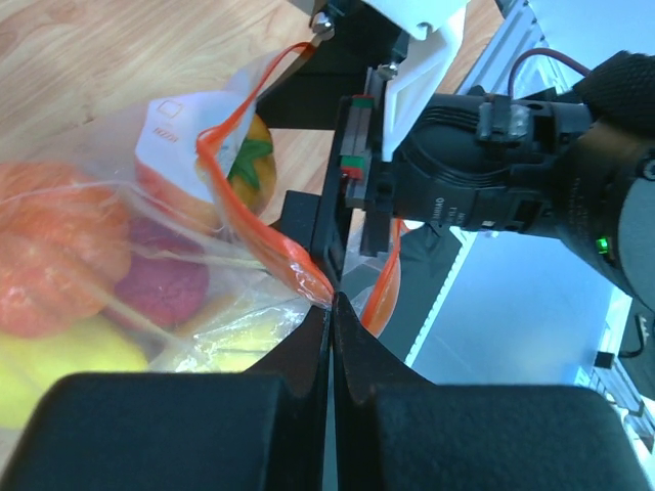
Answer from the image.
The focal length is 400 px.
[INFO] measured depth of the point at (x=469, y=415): 3.1 cm
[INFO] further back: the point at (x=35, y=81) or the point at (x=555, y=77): The point at (x=555, y=77)
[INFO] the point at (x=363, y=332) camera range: 10.3 cm
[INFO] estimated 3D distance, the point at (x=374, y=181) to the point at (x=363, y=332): 6.4 cm
